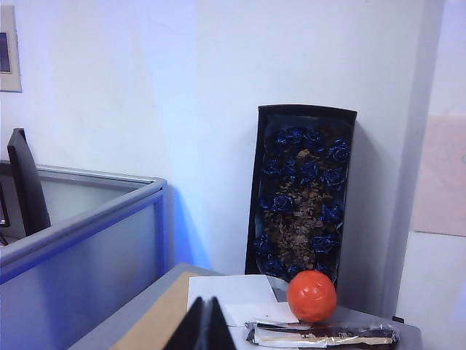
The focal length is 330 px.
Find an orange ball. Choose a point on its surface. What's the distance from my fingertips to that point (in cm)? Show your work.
Where the fingertips would meet: at (206, 302), depth ≈ 9.6 cm
Orange ball: at (312, 295), depth ≈ 49.5 cm
Forward = object depth - fingertip depth = 49.5 - 9.6 = 39.9 cm
Right of the fingertips ≈ 12.1 cm
Down from the fingertips ≈ 14.4 cm
Distance = √(forward² + right² + down²) = √(39.9² + 12.1² + 14.4²) = 44.1 cm
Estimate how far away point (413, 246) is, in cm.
62.7
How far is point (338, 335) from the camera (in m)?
0.479
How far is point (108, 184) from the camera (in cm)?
101.0
